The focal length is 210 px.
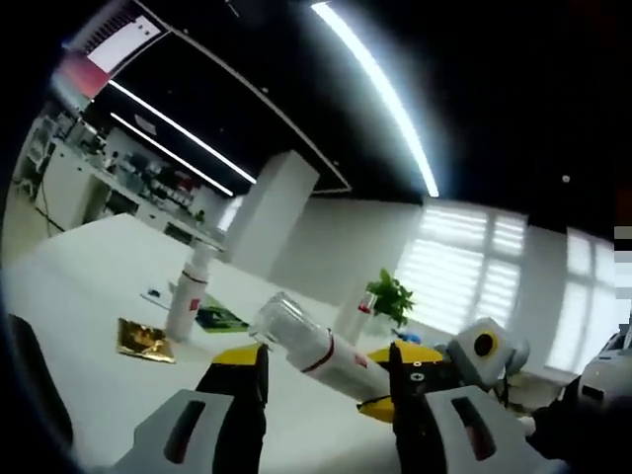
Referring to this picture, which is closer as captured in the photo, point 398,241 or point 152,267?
point 152,267

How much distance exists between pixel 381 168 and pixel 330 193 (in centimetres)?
144.5

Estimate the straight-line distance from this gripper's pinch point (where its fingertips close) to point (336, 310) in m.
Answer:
1.45

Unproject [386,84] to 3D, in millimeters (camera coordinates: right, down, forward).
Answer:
(522, -1422, 1322)

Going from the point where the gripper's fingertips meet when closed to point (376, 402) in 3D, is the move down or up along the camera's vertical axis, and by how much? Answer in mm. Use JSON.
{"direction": "down", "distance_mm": 59}

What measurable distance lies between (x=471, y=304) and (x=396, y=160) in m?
2.14

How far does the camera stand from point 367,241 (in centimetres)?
314.9

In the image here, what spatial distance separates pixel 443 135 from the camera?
186.8 cm

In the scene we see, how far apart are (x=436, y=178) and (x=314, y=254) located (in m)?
2.36

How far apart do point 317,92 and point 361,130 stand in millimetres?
773

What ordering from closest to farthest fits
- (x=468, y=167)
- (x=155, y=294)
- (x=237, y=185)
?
(x=155, y=294) < (x=468, y=167) < (x=237, y=185)

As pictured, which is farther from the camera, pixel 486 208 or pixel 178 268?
pixel 486 208

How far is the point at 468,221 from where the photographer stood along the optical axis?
234.3cm

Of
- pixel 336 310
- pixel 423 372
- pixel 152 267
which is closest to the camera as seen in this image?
pixel 423 372

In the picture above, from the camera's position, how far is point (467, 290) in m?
2.06

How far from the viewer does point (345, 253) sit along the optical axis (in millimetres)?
3299

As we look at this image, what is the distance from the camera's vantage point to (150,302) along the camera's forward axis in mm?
214

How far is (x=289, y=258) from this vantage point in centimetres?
400.4

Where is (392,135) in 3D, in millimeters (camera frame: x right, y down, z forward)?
(838, -1435, 2253)

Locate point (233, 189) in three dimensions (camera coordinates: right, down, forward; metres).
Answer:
(-2.529, -1.670, 5.172)

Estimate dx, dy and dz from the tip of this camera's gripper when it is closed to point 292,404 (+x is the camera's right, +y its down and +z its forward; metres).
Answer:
(-0.034, 0.121, 0.060)

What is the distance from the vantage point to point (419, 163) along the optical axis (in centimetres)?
208.1

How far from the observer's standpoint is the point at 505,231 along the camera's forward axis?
1959 mm

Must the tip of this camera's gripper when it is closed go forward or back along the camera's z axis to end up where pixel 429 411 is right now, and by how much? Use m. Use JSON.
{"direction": "back", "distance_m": 0.077}

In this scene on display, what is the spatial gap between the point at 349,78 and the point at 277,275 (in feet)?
11.48

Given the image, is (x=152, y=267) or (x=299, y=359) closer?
(x=299, y=359)

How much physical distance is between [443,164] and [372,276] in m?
1.85
